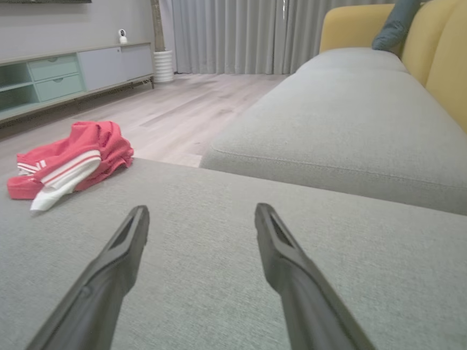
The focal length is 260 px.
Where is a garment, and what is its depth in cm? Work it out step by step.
Position in the image: (70, 163)
Edge pixels: (9, 193), (121, 134)
Size in the image = sqrt((121 - 9)^2 + (193 - 134)^2) = 127 px
Real size ≈ 18.6 cm
Depth = focal length * real size / size in the image = 260 * 18.6 / 127 = 38.1 cm
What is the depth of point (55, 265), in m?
0.254
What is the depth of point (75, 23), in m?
2.514
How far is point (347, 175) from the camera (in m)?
0.470
